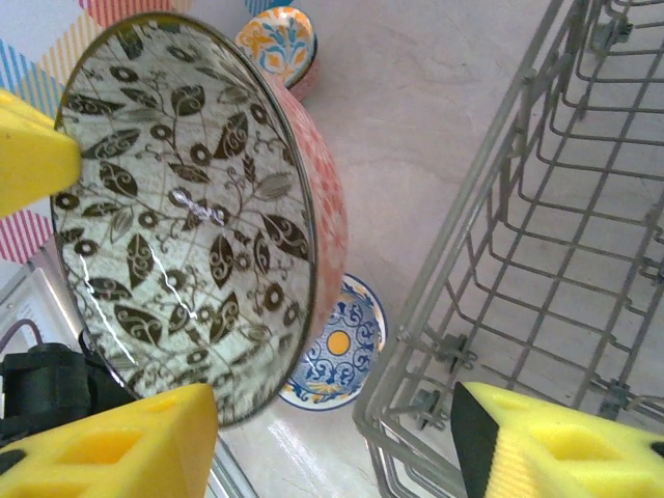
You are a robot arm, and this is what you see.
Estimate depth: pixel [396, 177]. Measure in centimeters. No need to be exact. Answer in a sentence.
In camera coordinates, pixel [396, 177] has a depth of 44 centimeters.

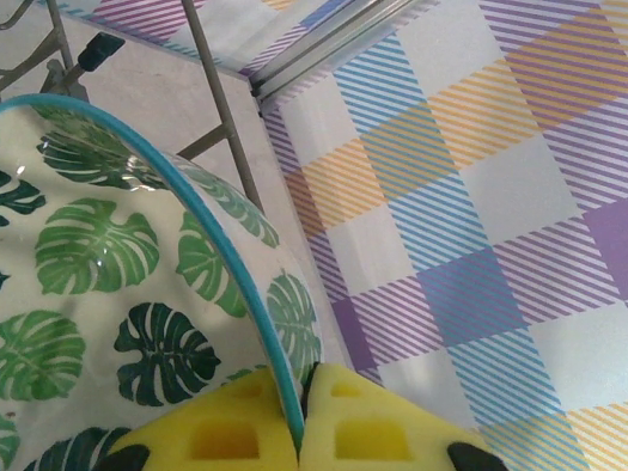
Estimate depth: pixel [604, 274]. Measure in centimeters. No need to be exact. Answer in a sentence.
In camera coordinates, pixel [604, 274] has a depth of 46 centimeters.

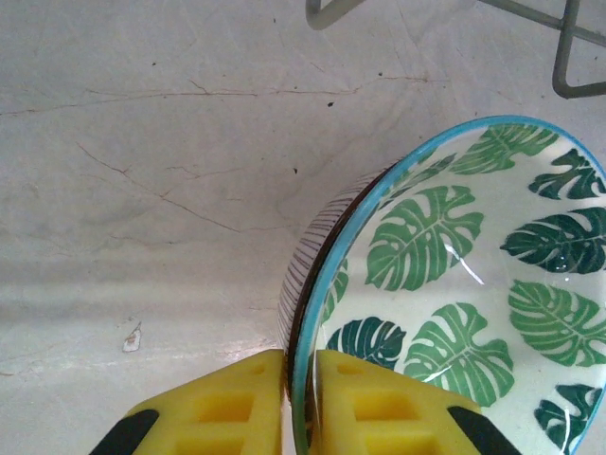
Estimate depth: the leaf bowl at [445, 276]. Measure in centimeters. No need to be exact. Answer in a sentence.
In camera coordinates, the leaf bowl at [445, 276] has a depth of 14 centimeters.

